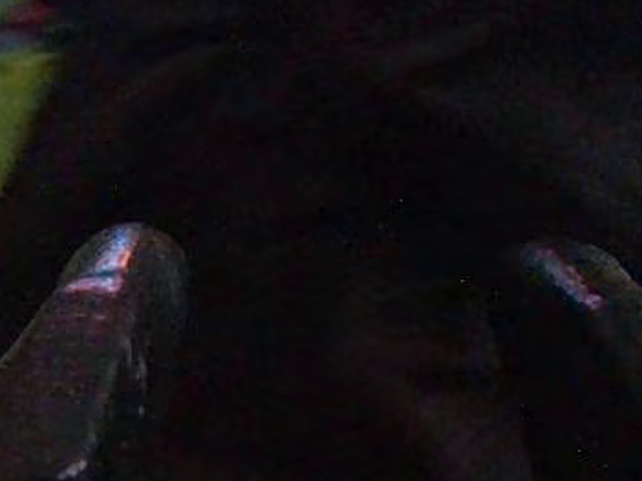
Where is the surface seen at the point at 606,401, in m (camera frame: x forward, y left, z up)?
(0.073, -0.027, -0.016)

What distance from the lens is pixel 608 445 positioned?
0.07 metres

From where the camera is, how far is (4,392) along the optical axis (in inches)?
2.46

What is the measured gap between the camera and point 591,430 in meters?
0.08

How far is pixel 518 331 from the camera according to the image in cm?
9.6

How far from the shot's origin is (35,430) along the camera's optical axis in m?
0.06

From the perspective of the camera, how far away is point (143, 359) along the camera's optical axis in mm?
73

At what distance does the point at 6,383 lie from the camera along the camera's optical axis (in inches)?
2.49

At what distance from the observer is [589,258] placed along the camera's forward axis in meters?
0.09

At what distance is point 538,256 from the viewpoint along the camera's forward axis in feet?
0.30

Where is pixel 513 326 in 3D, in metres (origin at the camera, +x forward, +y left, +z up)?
(0.098, -0.025, -0.011)

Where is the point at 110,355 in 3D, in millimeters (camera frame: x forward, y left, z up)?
(65, 19, -10)
